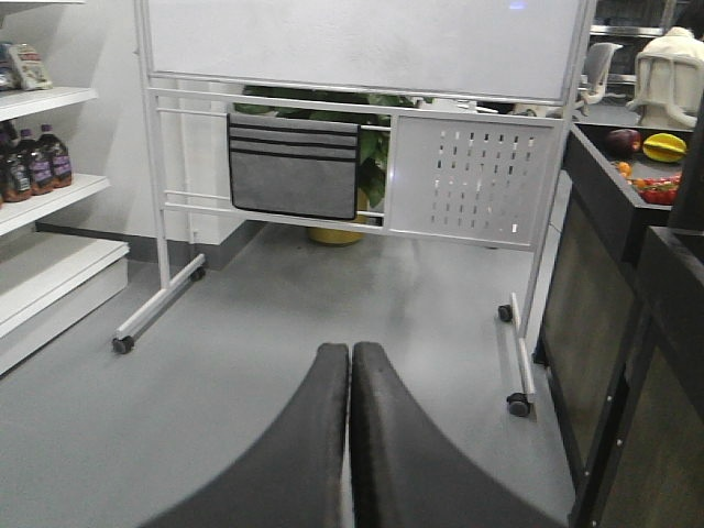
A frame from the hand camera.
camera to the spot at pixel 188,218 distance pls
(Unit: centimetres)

219 cm

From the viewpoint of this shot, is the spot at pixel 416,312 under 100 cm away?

No

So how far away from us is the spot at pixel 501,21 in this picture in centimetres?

140 cm

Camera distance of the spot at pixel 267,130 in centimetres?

161 cm

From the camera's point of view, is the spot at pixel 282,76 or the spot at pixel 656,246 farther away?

The spot at pixel 282,76

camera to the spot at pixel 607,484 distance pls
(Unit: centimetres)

101 cm

